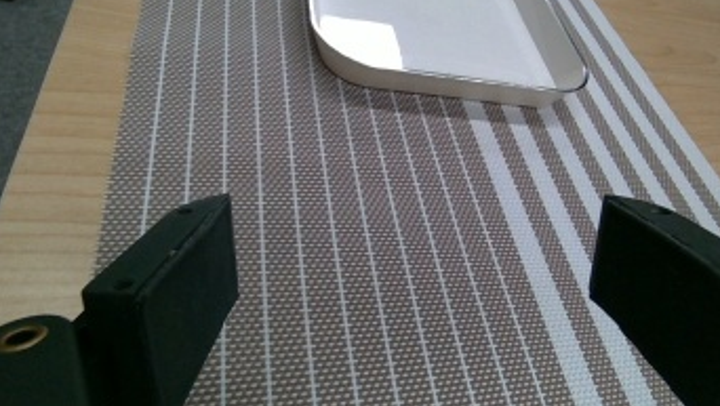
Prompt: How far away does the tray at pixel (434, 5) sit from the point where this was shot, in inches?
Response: Approx. 10.7 in.

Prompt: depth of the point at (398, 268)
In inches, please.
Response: Approx. 6.6 in.

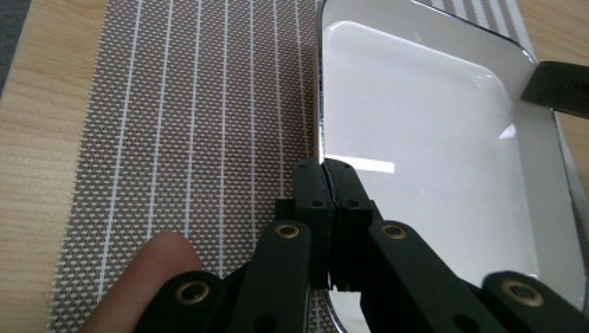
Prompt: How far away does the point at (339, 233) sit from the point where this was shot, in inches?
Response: Approx. 3.1 in.

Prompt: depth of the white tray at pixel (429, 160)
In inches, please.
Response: Approx. 5.7 in.

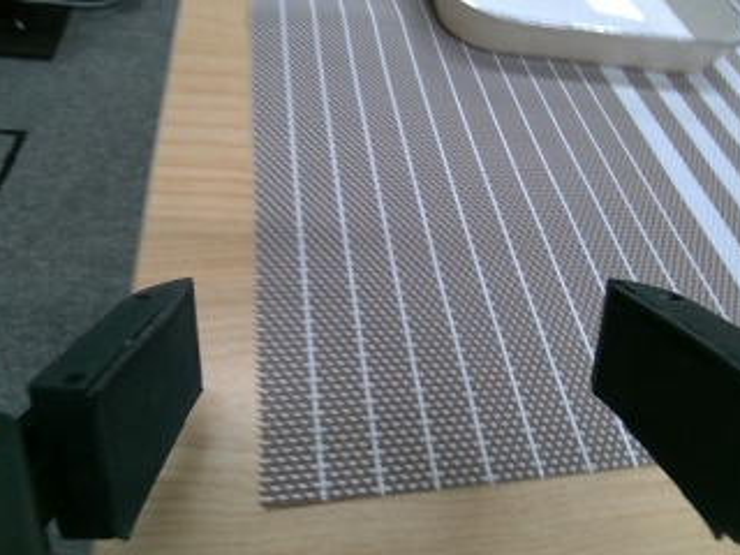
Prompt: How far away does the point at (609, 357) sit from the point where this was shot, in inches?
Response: Approx. 3.7 in.

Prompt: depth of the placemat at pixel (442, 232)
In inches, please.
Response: Approx. 6.0 in.

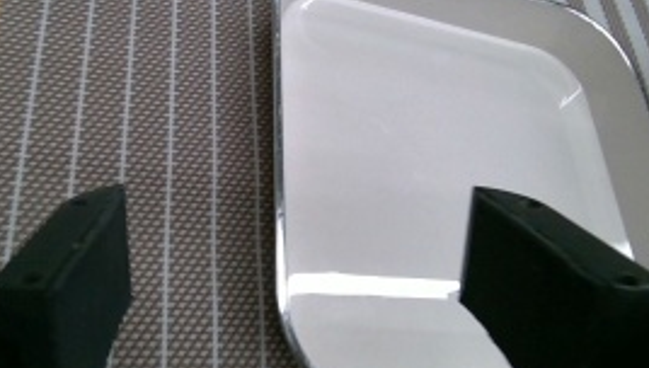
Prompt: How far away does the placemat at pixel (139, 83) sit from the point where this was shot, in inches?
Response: Approx. 5.8 in.

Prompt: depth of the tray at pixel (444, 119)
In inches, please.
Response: Approx. 7.6 in.

